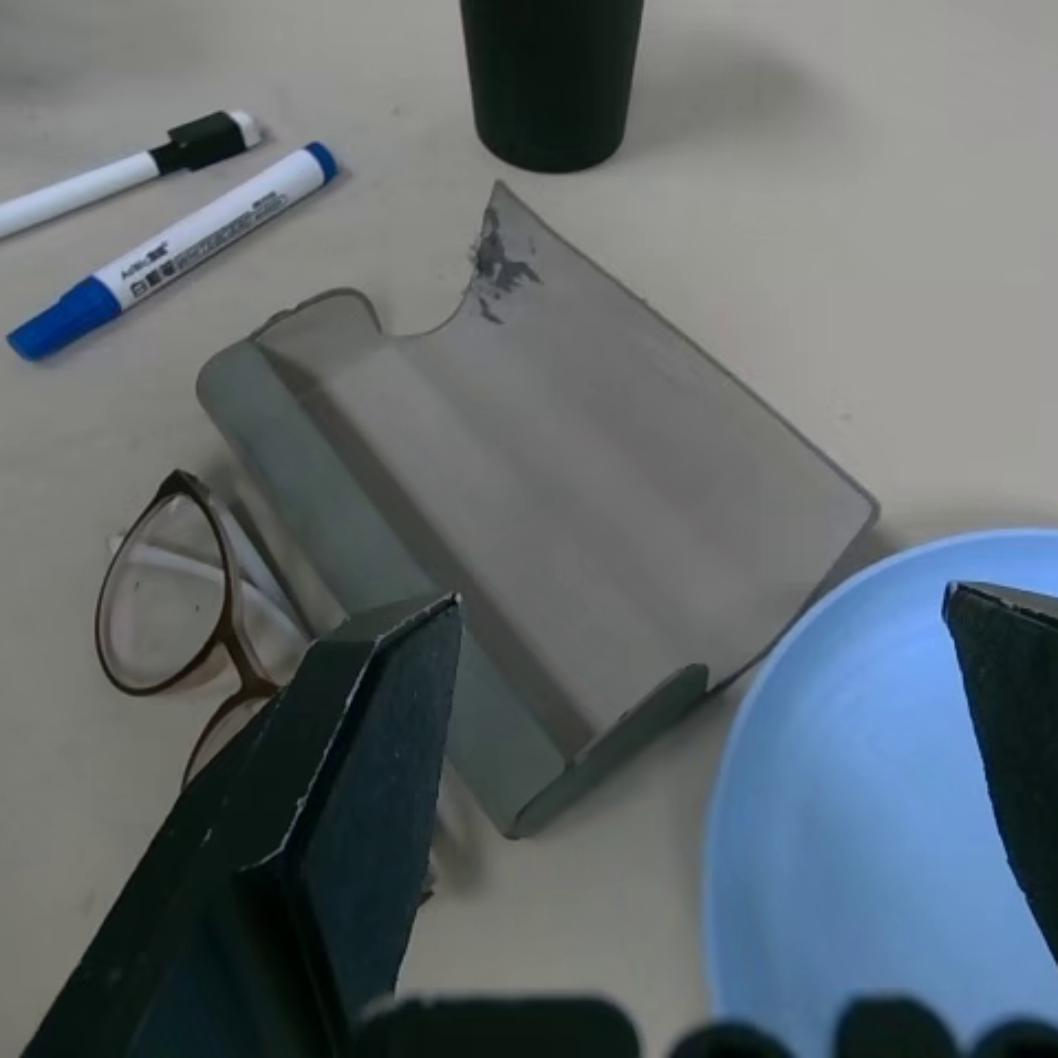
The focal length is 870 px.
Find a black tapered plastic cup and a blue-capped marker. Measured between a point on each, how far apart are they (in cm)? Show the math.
Black tapered plastic cup: at (549, 60), depth: about 26.7 cm
Blue-capped marker: at (177, 252), depth: about 27.4 cm
Difference in the image plane: about 13.2 cm
Depth difference = 27.4 - 26.7 = 0.7 cm
Straight-line distance = sqrt(difference in the image plane^2 + depth difference^2) = sqrt(13.2^2 + 0.7^2) = 13.2 cm
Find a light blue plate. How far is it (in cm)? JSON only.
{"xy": [858, 876], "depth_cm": 19.8}
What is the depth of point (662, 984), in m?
0.184
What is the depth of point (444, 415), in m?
0.259
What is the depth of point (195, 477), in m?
0.235
